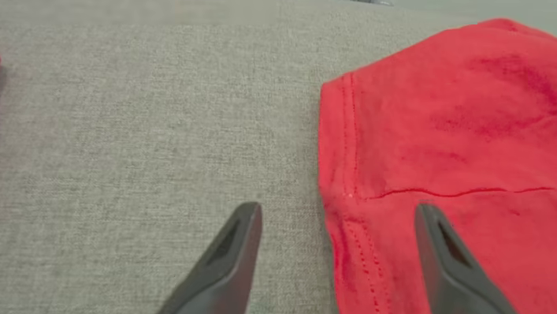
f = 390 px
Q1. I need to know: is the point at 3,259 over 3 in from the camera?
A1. Yes.

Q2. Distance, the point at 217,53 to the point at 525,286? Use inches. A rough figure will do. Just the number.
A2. 8

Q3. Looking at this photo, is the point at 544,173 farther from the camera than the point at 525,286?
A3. Yes.

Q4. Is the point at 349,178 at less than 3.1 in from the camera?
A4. No.

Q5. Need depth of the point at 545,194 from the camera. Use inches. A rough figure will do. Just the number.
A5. 6

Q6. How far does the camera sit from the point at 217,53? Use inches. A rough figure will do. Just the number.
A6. 10

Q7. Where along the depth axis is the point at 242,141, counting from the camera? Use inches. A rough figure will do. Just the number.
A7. 8

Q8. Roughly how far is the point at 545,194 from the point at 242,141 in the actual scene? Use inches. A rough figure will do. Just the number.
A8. 5

